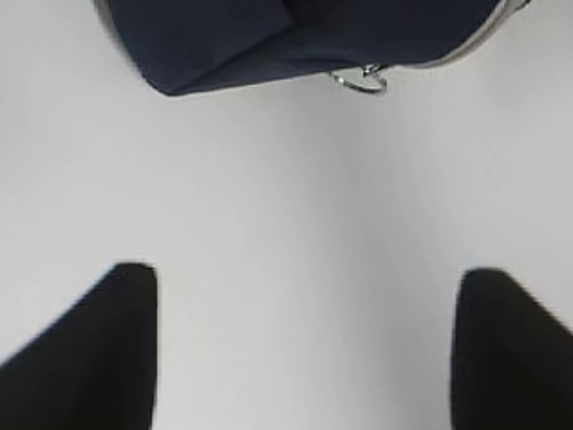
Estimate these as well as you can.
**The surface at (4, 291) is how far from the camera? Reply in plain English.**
The photo places the surface at (4, 291) at a depth of 372 millimetres.

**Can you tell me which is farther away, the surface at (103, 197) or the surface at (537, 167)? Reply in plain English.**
Of the surface at (103, 197) and the surface at (537, 167), the one sitting further away is the surface at (537, 167).

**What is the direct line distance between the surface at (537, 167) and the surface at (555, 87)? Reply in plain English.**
The surface at (537, 167) and the surface at (555, 87) sit about 45 millimetres from each other.

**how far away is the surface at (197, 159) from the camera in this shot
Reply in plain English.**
The surface at (197, 159) appears at a camera distance of 403 millimetres.

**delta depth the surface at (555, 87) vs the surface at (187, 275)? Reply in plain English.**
In this image, the surface at (555, 87) is behind the surface at (187, 275) by roughly 75 millimetres.

